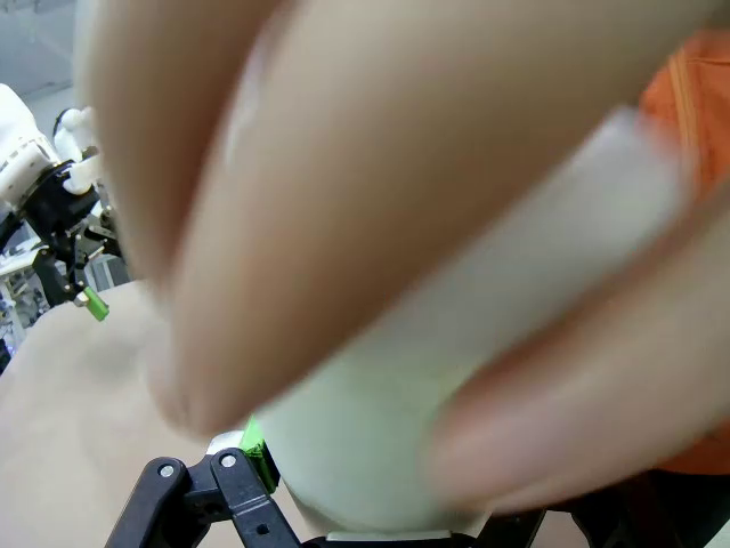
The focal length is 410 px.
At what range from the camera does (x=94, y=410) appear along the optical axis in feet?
1.265

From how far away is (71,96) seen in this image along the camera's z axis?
416.8 cm

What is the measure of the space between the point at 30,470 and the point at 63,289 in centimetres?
19.8

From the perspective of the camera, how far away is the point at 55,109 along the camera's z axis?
13.490 feet

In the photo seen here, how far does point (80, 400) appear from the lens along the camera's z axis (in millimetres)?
405

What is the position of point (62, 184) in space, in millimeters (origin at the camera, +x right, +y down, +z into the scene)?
(-320, -106, 349)

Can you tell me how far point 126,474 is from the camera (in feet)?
0.971

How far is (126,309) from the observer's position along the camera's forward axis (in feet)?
2.103

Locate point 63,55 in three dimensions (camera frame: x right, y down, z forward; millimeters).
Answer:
(-3183, -2418, 3051)

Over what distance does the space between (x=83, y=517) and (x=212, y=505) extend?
0.287 meters

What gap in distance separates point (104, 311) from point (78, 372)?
15.7cm

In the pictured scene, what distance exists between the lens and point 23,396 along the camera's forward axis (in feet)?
1.357

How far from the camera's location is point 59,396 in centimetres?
41.1

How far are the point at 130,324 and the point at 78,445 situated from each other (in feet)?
0.933

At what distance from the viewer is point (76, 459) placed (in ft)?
1.019

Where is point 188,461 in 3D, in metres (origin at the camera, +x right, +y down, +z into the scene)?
(-0.149, 0.151, 0.309)
